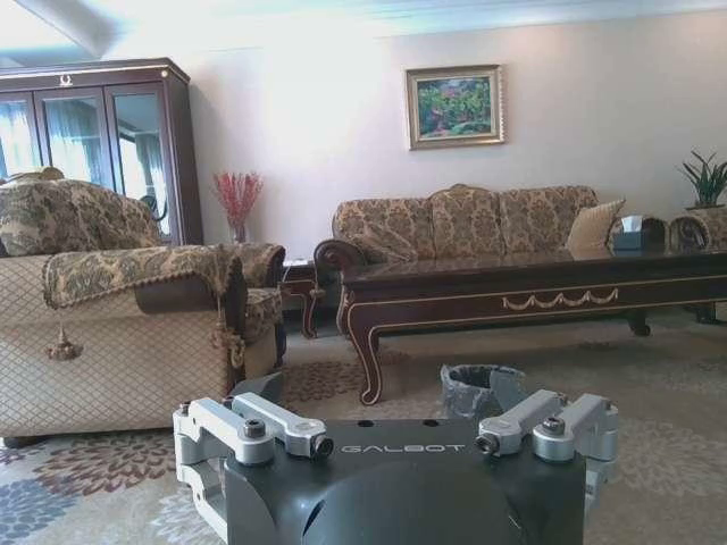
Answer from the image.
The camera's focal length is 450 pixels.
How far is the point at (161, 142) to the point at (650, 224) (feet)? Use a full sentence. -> The Euclidean distance from the point at (161, 142) to the point at (650, 224) measures 11.1 feet.
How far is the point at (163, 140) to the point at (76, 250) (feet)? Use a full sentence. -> The Euclidean distance from the point at (163, 140) to the point at (76, 250) measures 6.4 feet.
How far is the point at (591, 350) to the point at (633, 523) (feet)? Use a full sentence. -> The Euclidean distance from the point at (591, 350) to the point at (633, 523) measures 4.7 feet.
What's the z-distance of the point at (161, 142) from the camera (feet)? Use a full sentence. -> Measured from the camera, the point at (161, 142) is 10.8 feet away.
